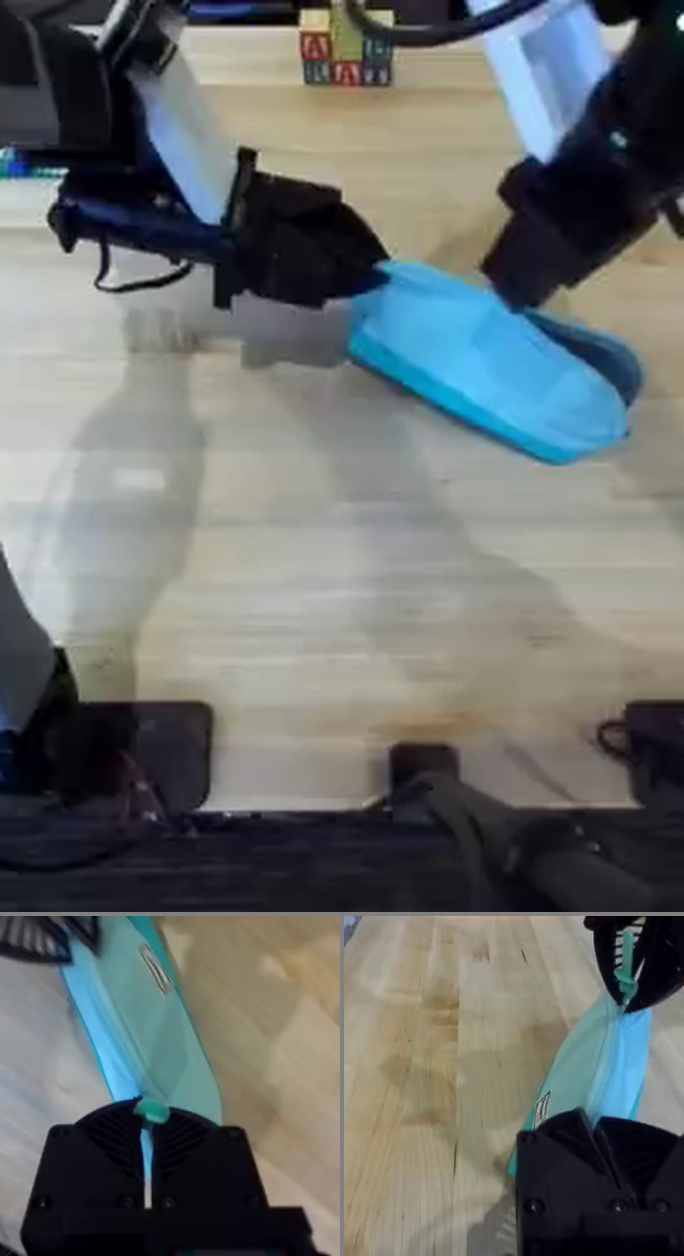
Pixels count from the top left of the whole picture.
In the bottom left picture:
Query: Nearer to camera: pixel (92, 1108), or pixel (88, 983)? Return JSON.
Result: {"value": "pixel (88, 983)"}
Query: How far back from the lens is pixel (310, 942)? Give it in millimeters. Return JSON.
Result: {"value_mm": 275}
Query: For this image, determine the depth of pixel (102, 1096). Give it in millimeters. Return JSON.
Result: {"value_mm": 332}
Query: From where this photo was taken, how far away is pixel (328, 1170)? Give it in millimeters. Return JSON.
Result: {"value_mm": 373}
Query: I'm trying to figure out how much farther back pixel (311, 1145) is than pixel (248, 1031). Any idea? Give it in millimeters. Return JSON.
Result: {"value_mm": 53}
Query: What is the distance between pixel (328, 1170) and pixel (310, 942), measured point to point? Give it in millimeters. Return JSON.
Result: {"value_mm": 229}
